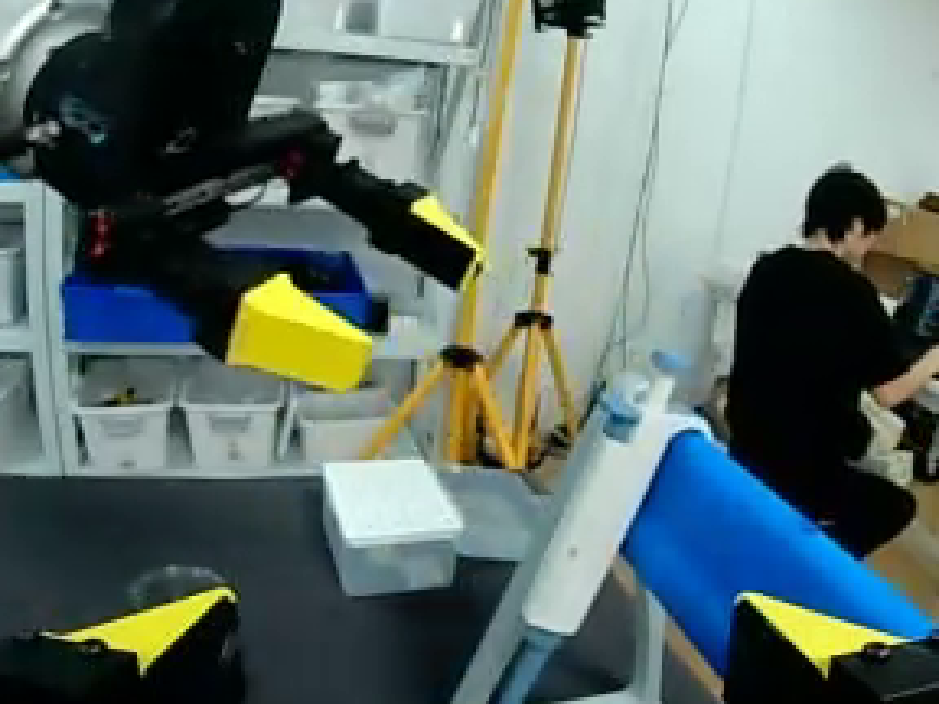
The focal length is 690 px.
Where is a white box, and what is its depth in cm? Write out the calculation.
Position in the image: (392, 526)
Endpoints: (328, 532), (461, 522)
Size in the image = √((461 - 328)² + (532 - 522)²) = 133 px
Real size ≈ 11.4 cm
Distance = focal length × real size / size in the image = 690 × 11.4 / 133 = 59.1 cm
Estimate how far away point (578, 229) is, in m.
2.546
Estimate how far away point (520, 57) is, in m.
2.252
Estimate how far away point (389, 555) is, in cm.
56.2
